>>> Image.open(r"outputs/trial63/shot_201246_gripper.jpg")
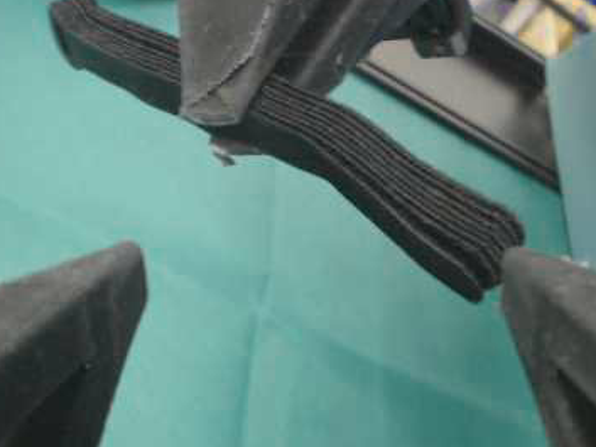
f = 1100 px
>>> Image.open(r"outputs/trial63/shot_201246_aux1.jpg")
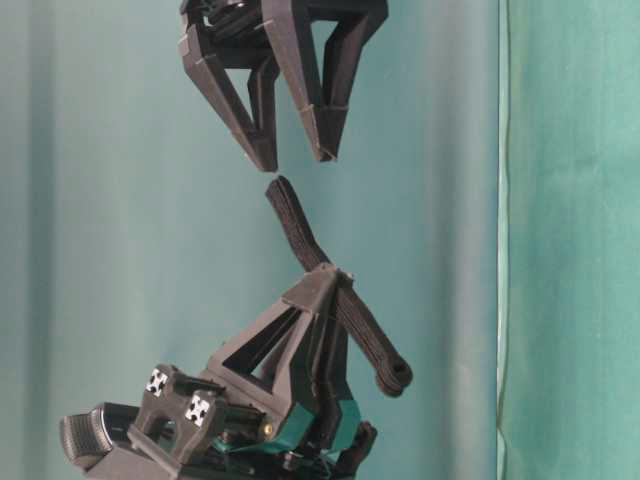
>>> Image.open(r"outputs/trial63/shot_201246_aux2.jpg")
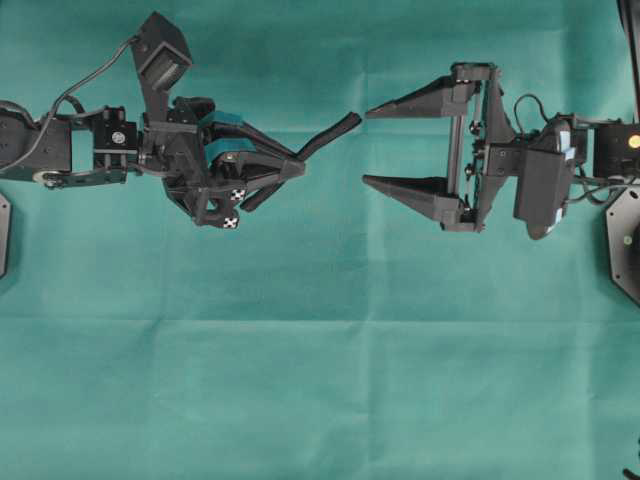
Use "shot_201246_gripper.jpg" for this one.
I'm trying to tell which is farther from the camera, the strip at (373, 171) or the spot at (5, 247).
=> the spot at (5, 247)
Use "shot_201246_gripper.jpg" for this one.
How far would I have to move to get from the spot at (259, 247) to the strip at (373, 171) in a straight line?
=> about 0.37 m
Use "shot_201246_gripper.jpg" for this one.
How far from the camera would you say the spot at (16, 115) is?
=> about 0.51 m
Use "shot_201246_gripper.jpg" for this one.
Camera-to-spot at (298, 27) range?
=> about 0.22 m
